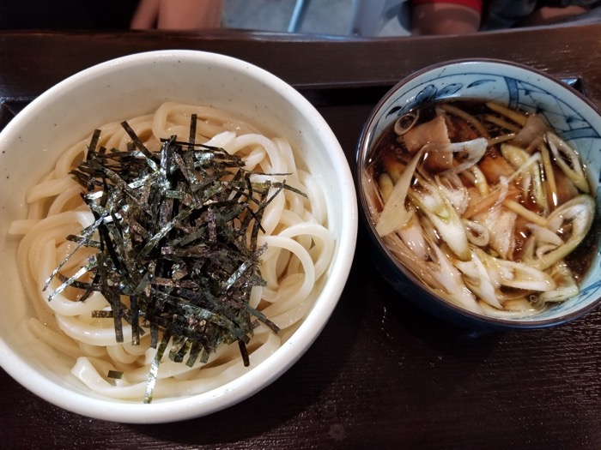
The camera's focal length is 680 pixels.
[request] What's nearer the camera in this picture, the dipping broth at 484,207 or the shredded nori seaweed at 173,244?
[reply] shredded nori seaweed
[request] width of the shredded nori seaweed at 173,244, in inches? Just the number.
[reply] 4.8
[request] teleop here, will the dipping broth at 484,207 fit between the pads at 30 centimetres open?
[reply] yes
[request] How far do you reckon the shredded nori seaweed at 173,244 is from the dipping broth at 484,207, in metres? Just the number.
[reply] 0.168
